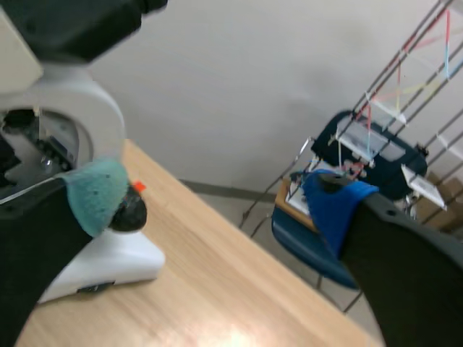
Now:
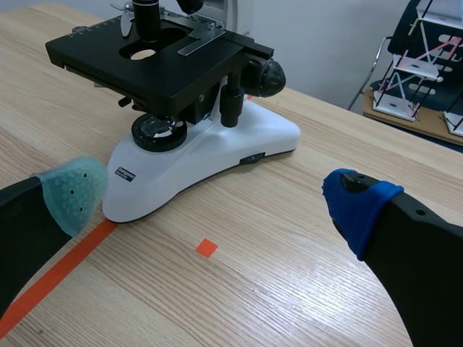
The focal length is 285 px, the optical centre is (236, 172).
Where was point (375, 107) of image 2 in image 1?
[287, 200]
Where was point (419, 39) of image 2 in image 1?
[336, 151]
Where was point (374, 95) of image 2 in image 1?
[290, 187]
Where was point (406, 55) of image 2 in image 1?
[324, 160]
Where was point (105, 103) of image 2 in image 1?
out of view
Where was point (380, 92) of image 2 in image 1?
[296, 185]
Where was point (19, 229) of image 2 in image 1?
on the gripper
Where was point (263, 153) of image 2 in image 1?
[112, 282]
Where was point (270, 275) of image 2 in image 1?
out of view
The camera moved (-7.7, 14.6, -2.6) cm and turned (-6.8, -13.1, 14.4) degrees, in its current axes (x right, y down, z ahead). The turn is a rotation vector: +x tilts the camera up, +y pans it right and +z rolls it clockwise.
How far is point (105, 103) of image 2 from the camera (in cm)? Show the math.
In image 1: out of view, so can't triangulate
Depth ≈ 49.0 cm
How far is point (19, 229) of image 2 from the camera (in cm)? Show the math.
In image 1: it moves with the camera, so can't triangulate
Depth ≈ 7.9 cm
